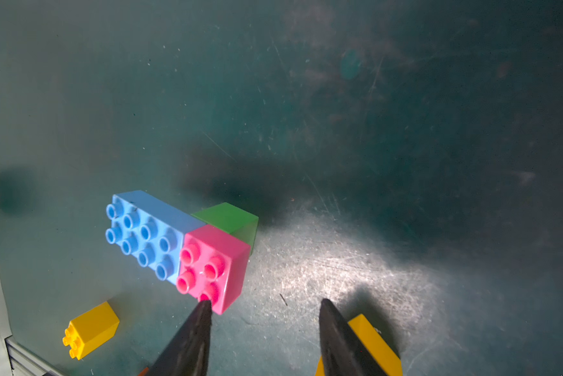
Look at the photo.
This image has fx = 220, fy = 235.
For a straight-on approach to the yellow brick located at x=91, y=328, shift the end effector 20 centimetres left and 16 centimetres down.
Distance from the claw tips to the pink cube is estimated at 3 centimetres.
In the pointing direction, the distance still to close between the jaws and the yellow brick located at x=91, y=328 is 10 centimetres.
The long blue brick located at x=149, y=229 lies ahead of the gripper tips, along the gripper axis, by 4 centimetres.
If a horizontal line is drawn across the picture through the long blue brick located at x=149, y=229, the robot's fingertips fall below it.
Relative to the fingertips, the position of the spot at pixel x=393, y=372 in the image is lower.
